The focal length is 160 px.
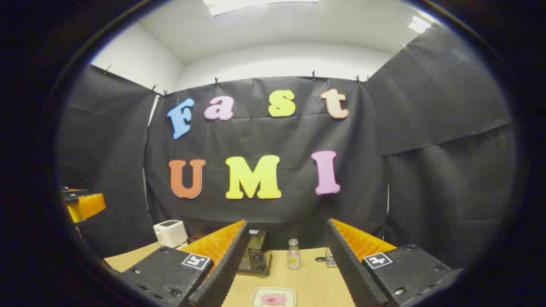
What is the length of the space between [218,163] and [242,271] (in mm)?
765

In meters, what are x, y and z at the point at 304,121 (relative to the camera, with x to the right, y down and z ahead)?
(0.216, -0.254, 1.060)

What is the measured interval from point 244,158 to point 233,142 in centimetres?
15.3

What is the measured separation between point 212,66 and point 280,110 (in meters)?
1.638

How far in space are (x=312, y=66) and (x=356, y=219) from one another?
188.8 centimetres

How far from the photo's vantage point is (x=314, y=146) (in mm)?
1013

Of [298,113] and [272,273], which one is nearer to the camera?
[272,273]

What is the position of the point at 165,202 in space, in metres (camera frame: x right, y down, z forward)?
(-0.849, 0.413, 0.936)

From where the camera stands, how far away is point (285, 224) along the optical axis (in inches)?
34.91

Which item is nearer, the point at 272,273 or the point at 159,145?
the point at 272,273

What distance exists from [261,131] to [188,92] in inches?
34.04

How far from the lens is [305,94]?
44.09 inches

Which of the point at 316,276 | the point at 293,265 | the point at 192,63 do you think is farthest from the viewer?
the point at 192,63

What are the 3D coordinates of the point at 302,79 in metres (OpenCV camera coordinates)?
(0.236, -0.716, 1.158)

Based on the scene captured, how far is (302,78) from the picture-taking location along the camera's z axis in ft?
3.807

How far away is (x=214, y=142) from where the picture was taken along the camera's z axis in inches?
41.32

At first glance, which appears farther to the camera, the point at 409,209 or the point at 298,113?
the point at 298,113

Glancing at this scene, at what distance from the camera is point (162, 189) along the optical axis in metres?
0.961

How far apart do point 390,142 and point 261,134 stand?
904 millimetres

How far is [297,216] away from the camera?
0.895m

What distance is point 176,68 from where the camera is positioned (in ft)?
5.849

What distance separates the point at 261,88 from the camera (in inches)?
45.62

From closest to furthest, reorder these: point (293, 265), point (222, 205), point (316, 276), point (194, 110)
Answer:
1. point (316, 276)
2. point (293, 265)
3. point (222, 205)
4. point (194, 110)
